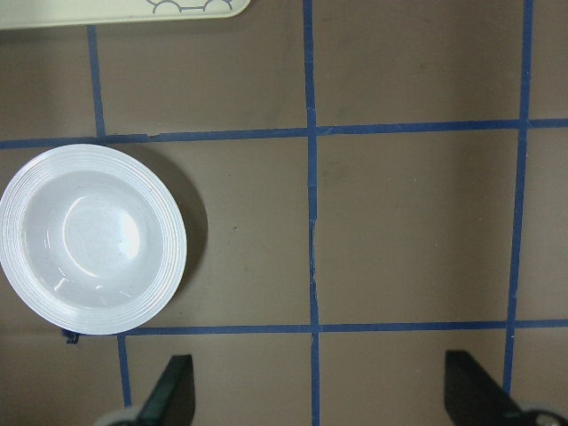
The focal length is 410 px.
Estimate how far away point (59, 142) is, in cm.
48.1
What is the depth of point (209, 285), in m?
0.503
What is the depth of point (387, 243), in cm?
48.9
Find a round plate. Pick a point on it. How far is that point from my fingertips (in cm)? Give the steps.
Where the fingertips would meet: at (317, 364), depth ≈ 16.0 cm
Round plate: at (93, 250), depth ≈ 49.4 cm
Forward = object depth - fingertip depth = 49.4 - 16.0 = 33.4 cm
Right of the fingertips ≈ -24.6 cm
Down from the fingertips ≈ -1.1 cm
Straight-line distance = sqrt(forward^2 + right^2 + down^2) = sqrt(33.4^2 + (-24.6)^2 + (-1.1)^2) = 41.5 cm
